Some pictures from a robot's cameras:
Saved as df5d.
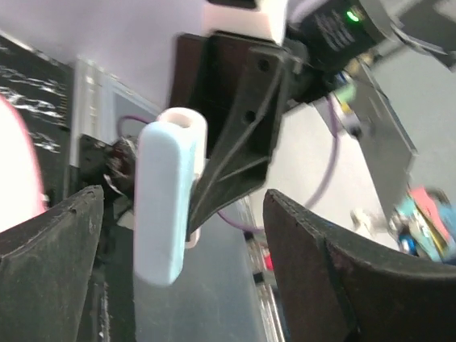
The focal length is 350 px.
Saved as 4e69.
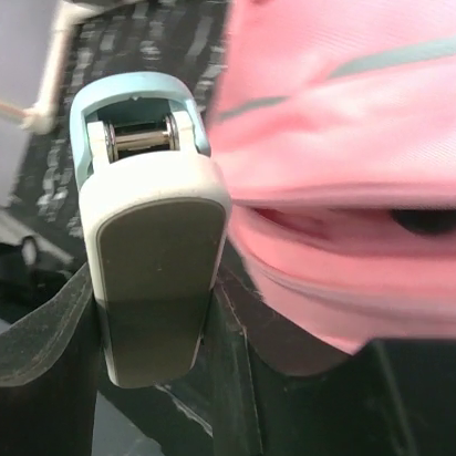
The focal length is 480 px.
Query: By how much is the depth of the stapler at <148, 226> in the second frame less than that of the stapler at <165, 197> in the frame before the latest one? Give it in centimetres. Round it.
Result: 10
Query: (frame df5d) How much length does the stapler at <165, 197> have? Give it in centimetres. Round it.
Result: 11
